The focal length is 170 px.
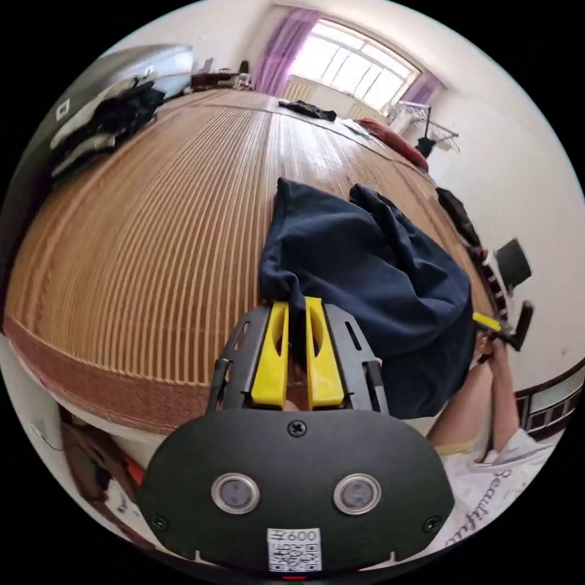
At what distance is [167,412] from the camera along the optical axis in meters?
0.14

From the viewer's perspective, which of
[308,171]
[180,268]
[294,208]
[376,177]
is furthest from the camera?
[376,177]

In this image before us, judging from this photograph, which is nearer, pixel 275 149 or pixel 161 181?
pixel 161 181

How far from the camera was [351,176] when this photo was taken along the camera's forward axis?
48.8cm

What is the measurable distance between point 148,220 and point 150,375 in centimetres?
24.0

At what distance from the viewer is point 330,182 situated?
0.42m

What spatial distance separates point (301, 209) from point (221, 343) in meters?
0.26

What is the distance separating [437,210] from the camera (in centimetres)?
70.1

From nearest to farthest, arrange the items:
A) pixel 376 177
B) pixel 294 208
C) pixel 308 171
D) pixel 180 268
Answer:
pixel 180 268
pixel 294 208
pixel 308 171
pixel 376 177

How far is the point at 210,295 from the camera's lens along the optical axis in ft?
0.69

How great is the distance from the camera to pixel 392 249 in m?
0.32

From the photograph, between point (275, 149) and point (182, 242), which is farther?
point (275, 149)

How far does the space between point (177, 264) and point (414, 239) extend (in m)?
0.48

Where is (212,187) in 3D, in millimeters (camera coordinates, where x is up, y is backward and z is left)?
(217, -279, 161)

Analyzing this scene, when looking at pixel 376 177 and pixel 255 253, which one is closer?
pixel 255 253

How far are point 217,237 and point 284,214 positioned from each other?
121 mm

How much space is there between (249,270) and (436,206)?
1.13 meters

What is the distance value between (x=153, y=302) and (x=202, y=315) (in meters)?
0.07

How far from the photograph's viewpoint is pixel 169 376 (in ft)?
0.51

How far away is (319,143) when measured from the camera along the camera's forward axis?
0.54 meters

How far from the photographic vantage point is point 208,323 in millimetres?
195

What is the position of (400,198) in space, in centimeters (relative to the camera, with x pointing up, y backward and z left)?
(41.7, -57.2, -44.5)

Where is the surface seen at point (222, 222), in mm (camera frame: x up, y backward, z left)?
(125, -256, 120)
